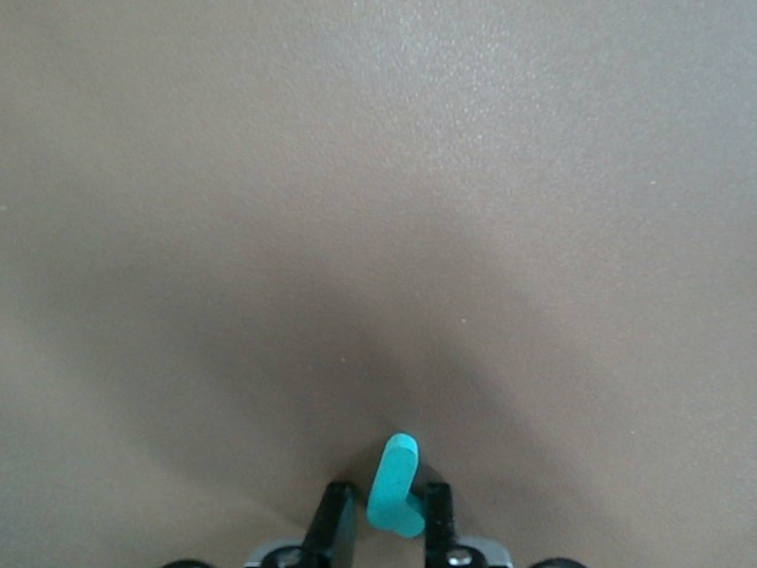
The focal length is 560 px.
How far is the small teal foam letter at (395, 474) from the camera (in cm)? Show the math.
True size ≈ 2.5 cm
Endpoints: (395, 435), (395, 532)
Size in the image = 532 − 435 = 97 px
Depth = focal length × true size ÷ size in the image = 560 × 2.5 ÷ 97 = 14.4 cm
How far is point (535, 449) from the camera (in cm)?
15.5
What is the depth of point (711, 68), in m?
0.137
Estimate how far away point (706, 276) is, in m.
0.147
